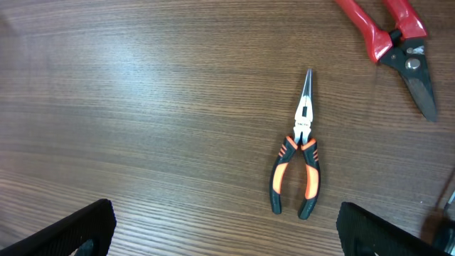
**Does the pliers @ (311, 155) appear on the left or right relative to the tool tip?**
Right, I think.

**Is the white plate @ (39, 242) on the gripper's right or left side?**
I'd need a view that shows the white plate, and this one doesn't.

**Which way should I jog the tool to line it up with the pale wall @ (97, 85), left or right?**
The camera can't see the pale wall from here.

